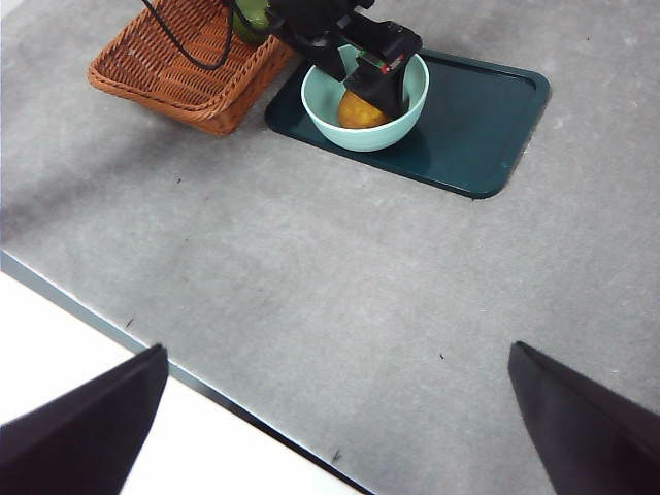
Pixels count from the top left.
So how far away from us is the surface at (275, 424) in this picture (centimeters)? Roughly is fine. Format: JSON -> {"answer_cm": 35}
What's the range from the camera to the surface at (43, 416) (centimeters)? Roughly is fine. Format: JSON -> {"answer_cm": 9}
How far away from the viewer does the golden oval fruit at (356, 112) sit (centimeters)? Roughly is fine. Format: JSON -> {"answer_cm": 44}
